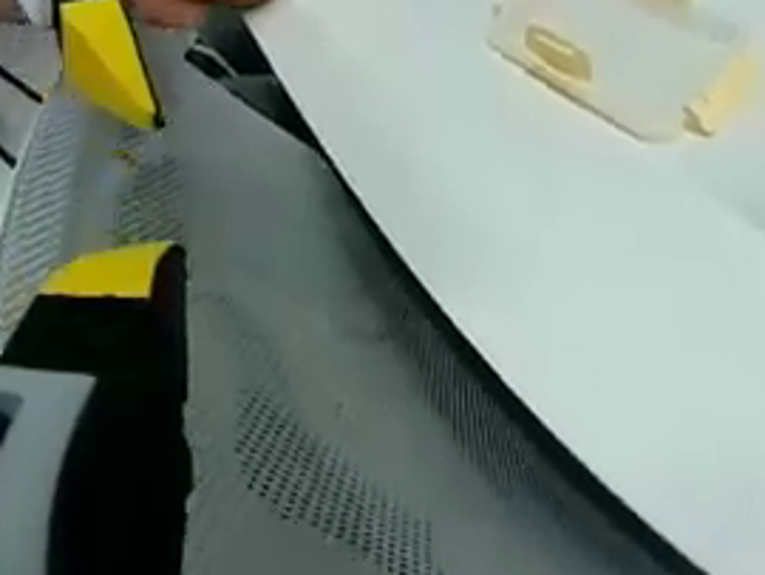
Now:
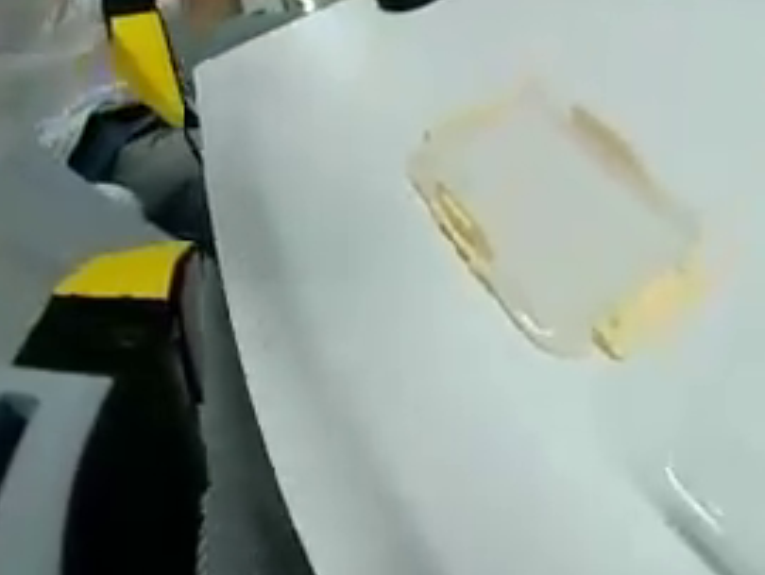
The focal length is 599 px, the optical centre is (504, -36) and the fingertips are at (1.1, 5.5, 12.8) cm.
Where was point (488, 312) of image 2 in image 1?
[588, 124]
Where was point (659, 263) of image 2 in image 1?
[724, 61]
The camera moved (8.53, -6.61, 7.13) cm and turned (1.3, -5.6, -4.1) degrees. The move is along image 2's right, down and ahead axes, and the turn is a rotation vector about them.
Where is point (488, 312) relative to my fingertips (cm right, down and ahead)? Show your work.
In image 1: (588, 124)
Lens distortion: too large to triangulate
Estimated depth: about 26.2 cm
Right of the camera: about -0.8 cm
Down from the camera: about 17.3 cm
From the fingertips = (right, down, depth) - fingertips = (-0.8, 17.3, 26.2) - (1.1, 5.5, 12.8) = (-1.9, 11.8, 13.4) cm
Is that point where the fingertips would close? no
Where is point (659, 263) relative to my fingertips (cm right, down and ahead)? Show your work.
In image 1: (724, 61)
Lens distortion: too large to triangulate
Estimated depth: about 26.8 cm
Right of the camera: about 7.8 cm
Down from the camera: about 15.1 cm
From the fingertips = (right, down, depth) - fingertips = (7.8, 15.1, 26.8) - (1.1, 5.5, 12.8) = (6.7, 9.6, 14.0) cm
Is that point where the fingertips would close? no
